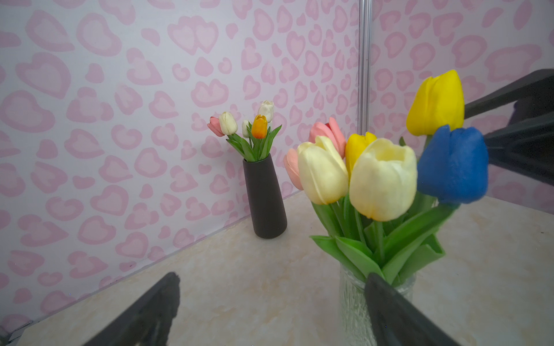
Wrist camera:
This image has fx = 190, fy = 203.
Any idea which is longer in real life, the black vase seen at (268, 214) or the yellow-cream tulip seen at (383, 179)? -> The black vase.
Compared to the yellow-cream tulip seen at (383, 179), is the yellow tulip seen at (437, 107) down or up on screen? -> Up.
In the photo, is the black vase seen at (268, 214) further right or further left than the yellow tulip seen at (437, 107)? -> Left.
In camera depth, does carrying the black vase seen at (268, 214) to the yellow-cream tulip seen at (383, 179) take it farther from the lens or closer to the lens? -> Closer.
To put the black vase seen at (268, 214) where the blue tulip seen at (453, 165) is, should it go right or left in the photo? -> Right.
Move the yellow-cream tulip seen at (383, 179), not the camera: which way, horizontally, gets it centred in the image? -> Left.
